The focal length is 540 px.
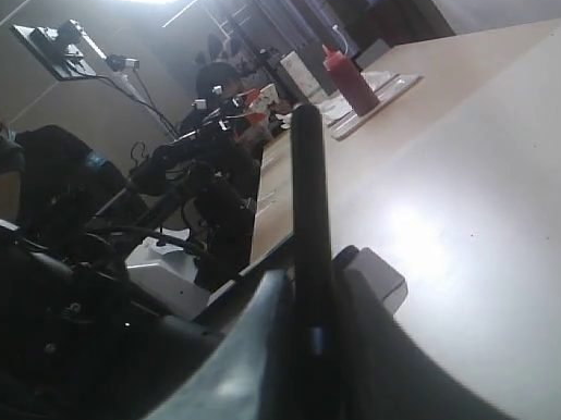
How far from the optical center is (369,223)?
0.727 m

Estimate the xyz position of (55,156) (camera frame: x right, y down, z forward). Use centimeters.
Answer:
(-83.5, -20.3, 203.2)

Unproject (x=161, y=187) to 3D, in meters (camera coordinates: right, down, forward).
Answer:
(-0.280, -0.054, 1.282)

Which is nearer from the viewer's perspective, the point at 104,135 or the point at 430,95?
the point at 430,95

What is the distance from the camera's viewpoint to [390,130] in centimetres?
107.4

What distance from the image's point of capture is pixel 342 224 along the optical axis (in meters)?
0.799

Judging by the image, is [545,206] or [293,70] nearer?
[545,206]

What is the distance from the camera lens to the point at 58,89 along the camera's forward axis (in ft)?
12.524

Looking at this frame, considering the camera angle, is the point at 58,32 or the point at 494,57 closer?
the point at 494,57

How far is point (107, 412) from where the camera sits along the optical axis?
26.9cm

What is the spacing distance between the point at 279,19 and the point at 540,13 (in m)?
3.392

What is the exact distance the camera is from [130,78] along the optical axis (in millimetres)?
1521

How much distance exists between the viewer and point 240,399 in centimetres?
7.4

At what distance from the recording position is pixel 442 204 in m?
0.610

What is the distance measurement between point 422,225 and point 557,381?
0.296 metres

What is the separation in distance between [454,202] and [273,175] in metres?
1.019

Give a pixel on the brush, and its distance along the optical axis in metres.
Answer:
[308, 194], 0.119 metres

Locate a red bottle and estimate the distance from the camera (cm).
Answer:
[349,79], 137.3 cm

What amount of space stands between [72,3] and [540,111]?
3.707 metres
